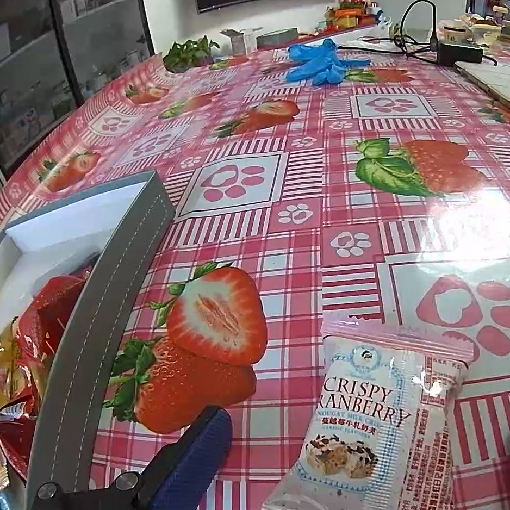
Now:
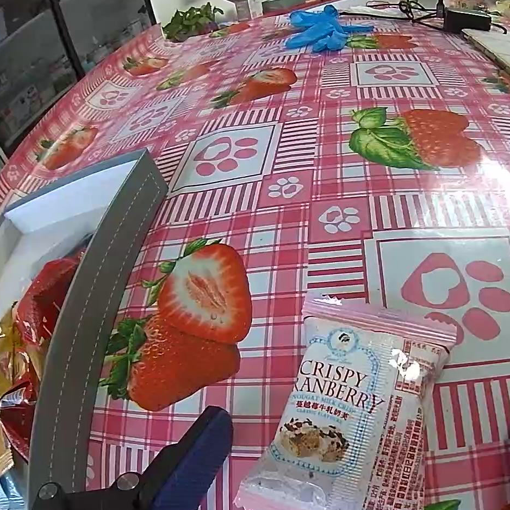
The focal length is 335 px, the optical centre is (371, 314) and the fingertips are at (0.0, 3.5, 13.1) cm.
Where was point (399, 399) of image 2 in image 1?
[426, 412]
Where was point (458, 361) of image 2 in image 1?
[476, 377]
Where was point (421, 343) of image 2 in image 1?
[441, 359]
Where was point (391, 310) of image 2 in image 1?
[408, 329]
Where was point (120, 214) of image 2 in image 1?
[129, 234]
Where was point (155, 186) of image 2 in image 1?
[163, 209]
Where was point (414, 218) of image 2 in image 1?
[423, 243]
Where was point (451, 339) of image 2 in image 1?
[469, 354]
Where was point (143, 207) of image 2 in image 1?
[151, 230]
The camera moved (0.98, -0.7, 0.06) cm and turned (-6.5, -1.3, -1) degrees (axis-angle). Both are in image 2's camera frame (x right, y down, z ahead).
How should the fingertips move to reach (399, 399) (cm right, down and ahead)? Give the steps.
In image 1: (426, 412)
Lens distortion: small
With the camera's turn undone = (426, 412) rotated by (6.5, 1.3, 1) degrees = (431, 373)
Shift in x = 431 - 399 = 32 px
Pixels from centre = 431 - 371 = 60 px
Depth = (focal length * move right - pixels from centre * move ahead) / shift = (335 * 0.98 - 60 * 0.06) / 32 = (328.3 - 3.6) / 32 = 324.7 / 32 = 10.1 cm
Right of the camera = (x - centre x) * depth / focal length = (399 - 371) * 10.1 / 335 = 0.8 cm
Down from the camera = (y - centre y) * depth / focal length = (399 - 314) * 10.1 / 335 = 2.6 cm
From the fingertips = (right, down, depth) - fingertips = (0.8, 2.6, 10.1) - (0.0, 3.5, 13.1) = (0.8, -0.9, -3.0) cm
Would the fingertips close on that exact spot? maybe
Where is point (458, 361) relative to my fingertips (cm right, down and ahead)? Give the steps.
In image 1: (476, 377)
Lens distortion: too large to triangulate
Estimated depth ~ 12.3 cm
Right of the camera = (x - centre x) * depth / focal length = (458 - 371) * 12.3 / 335 = 3.2 cm
Down from the camera = (y - centre y) * depth / focal length = (361 - 314) * 12.3 / 335 = 1.7 cm
From the fingertips = (right, down, depth) - fingertips = (3.2, 1.7, 12.3) - (0.0, 3.5, 13.1) = (3.2, -1.8, -0.8) cm
Would the fingertips close on that exact spot? no
